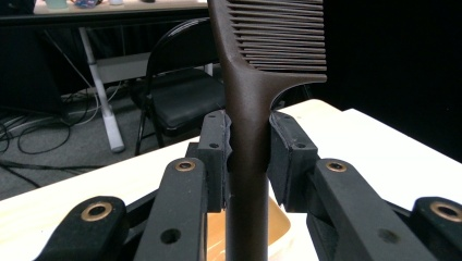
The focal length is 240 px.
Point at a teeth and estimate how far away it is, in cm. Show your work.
Location: (278, 26)
Edges: (236, 36), (323, 36)
Span in the image = 323 - 236 = 87 px
Actual span ≈ 4.2 cm
Distance = focal length * actual span / span in the image = 240 * 4.2 / 87 = 11.6 cm
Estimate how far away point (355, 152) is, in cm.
41.7
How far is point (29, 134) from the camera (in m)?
1.443
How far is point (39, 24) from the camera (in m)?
0.730
